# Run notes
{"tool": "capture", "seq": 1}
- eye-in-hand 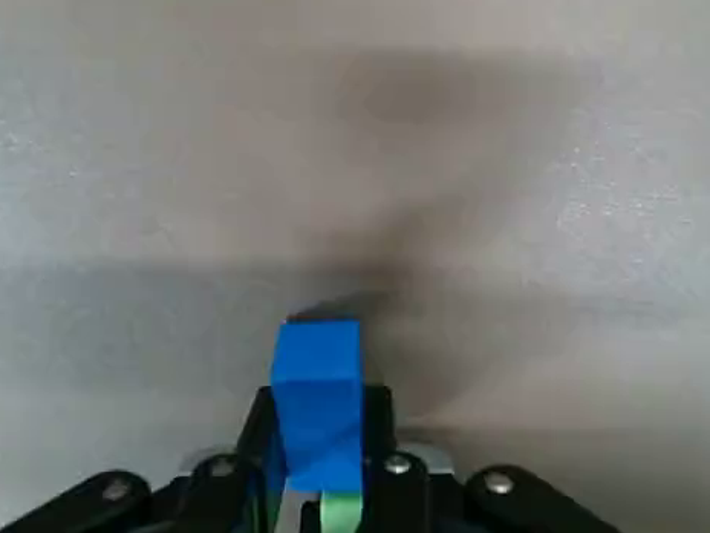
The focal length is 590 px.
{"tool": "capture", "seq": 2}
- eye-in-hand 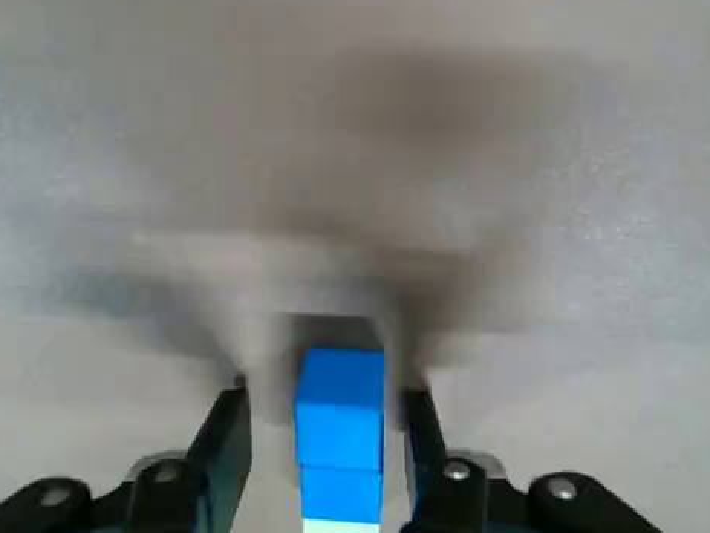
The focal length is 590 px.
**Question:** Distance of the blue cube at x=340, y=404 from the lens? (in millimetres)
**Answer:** 128 mm

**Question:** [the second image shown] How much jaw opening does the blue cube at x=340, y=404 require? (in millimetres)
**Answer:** 19 mm

